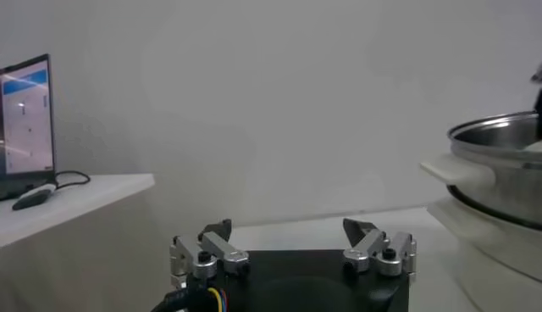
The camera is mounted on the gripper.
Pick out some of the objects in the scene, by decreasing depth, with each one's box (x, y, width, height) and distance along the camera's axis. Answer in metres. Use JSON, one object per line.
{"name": "black computer mouse", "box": [12, 184, 45, 26], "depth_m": 0.405}
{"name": "white steamer pot", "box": [457, 242, 85, 70], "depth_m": 0.308}
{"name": "white steamer pot", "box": [420, 112, 122, 118], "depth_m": 0.275}
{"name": "white steamer pot", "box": [428, 198, 114, 83], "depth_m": 0.270}

